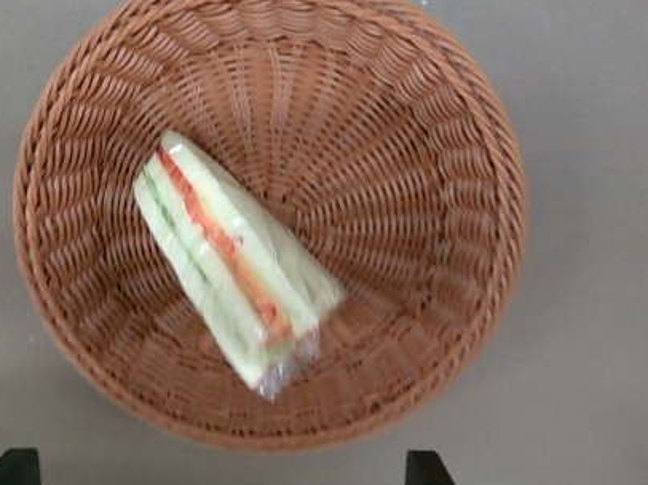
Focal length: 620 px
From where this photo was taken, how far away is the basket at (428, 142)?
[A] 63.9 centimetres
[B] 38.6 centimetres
B

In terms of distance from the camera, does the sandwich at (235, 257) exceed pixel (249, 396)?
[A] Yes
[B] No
B

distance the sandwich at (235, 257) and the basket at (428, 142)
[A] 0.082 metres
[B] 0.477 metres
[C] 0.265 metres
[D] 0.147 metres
D

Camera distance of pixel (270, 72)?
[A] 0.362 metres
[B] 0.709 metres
A

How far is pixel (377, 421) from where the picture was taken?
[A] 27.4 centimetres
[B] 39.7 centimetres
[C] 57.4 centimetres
B

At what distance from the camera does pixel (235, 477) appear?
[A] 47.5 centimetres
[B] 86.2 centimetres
A

